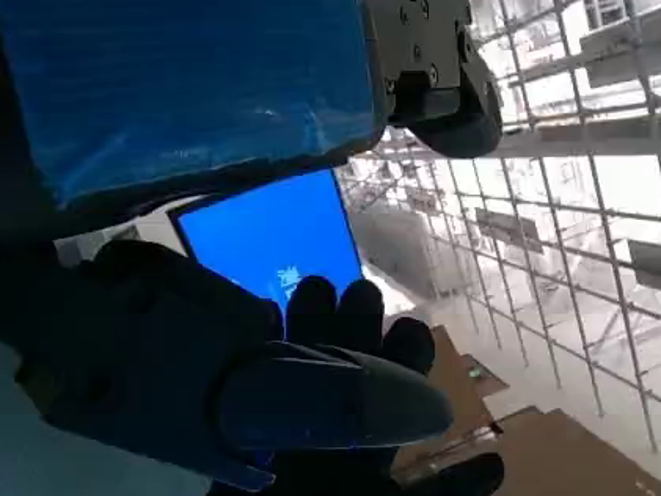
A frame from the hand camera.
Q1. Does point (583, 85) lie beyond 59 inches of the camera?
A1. Yep.

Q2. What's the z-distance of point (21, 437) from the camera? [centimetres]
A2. Around 103.4 centimetres.

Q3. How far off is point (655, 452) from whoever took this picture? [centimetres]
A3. Around 356.3 centimetres.

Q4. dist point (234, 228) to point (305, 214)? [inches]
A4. Around 6.0 inches.

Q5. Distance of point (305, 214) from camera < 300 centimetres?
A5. Yep.

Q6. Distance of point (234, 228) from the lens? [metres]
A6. Around 1.331 metres.

